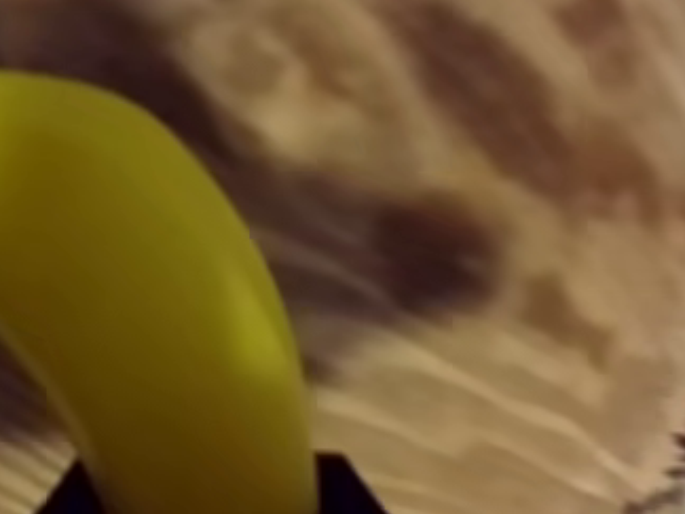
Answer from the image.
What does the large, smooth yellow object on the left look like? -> It looks like a banana, possibly a toy one.
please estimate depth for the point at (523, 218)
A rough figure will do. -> 19cm
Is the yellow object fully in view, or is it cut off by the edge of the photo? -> It is cut off by the left and bottom edges of the photo.
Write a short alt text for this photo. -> Banana-like object above a blurry brown-and-tan surface
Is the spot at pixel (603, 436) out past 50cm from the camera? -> No
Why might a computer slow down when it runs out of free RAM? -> It has to move data to and from the much slower storage drive instead of keeping it all in memory.
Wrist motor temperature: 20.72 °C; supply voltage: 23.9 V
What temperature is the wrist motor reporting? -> The wrist motor is reporting 20.72 °C.
